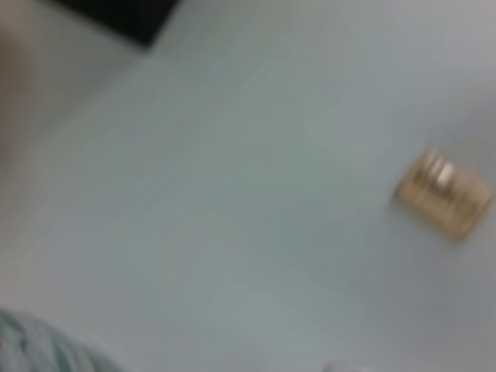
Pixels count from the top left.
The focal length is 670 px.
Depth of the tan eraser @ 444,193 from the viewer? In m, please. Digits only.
0.261
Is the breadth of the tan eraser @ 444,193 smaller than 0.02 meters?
No.
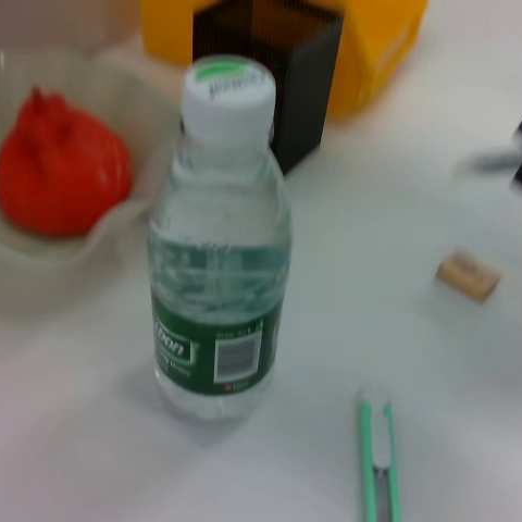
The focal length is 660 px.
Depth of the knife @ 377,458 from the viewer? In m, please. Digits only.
0.314
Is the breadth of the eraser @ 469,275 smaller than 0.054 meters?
Yes.
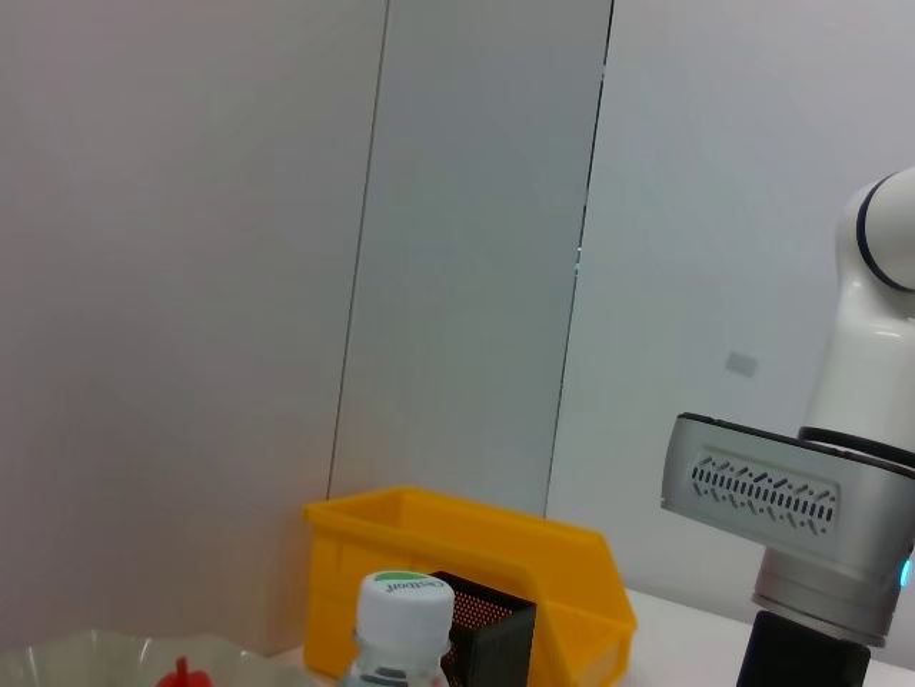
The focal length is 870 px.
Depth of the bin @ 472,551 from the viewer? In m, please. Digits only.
0.562
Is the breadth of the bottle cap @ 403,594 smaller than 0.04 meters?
Yes.
